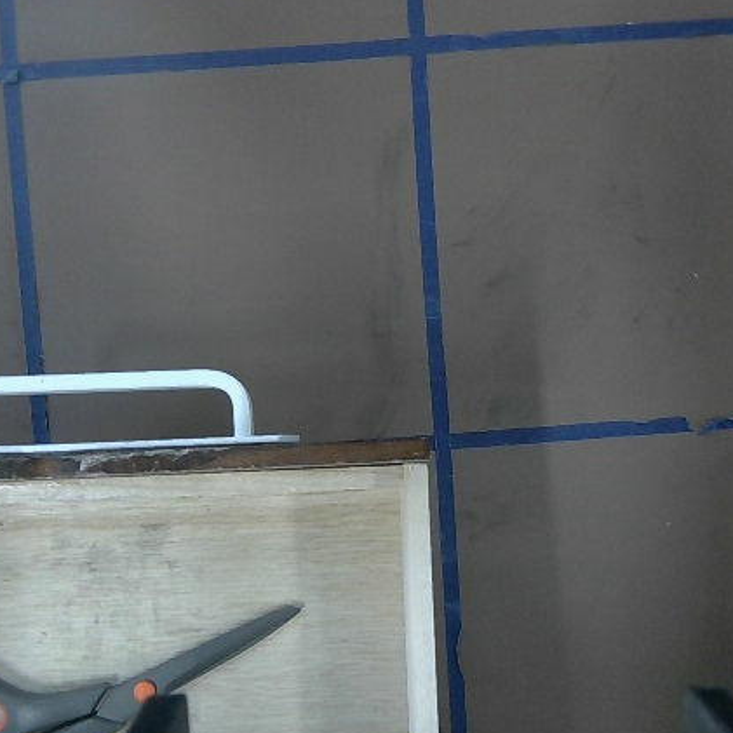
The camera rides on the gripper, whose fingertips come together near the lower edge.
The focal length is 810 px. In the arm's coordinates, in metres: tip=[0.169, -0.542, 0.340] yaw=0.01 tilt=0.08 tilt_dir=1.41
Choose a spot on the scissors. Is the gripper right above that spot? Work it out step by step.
Scissors: at (68, 723)
Going straight down, the gripper lands at: (389, 526)
Offset right in the picture ≈ -0.152 m
Offset up in the picture ≈ -0.087 m
Picture right, in the arm's axes = (cos(yaw), sin(yaw)) = (cos(0.01), sin(0.01)) = (1.000, 0.010)
Picture up, in the arm's axes = (-sin(yaw), cos(yaw)) = (-0.010, 1.000)
Move = offset right · picture right + offset up · picture up = -0.152 · (1.000, 0.010) + (-0.087) · (-0.010, 1.000) = (-0.151, -0.089) m
Goal = tip + move = (0.169, -0.542) + (-0.151, -0.089) = (0.018, -0.631) m
Length of the move = √((-0.151)² + (-0.089)²) = 0.175 m
Lined up (within 0.02 m)? 0.175 ≥ 0.02, so no
